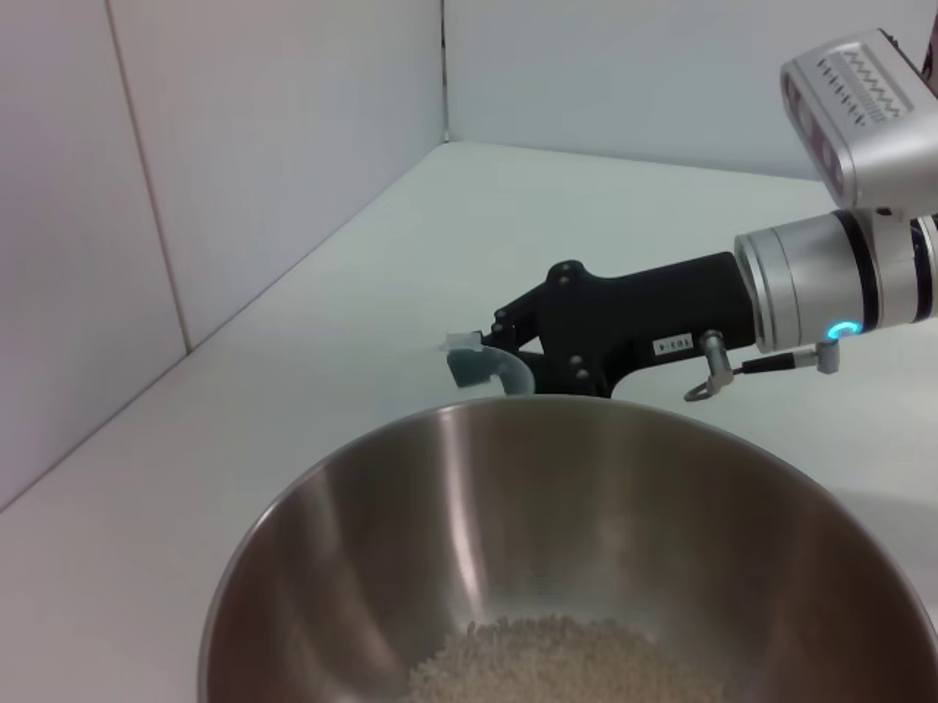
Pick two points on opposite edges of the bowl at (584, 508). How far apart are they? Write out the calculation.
Real span ≈ 20.9 cm
Edge pixels: (238, 549), (881, 549)
Apparent span = 881 - 238 = 643 px
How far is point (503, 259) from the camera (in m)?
0.657
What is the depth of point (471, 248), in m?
0.674
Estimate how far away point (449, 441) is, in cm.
36.8
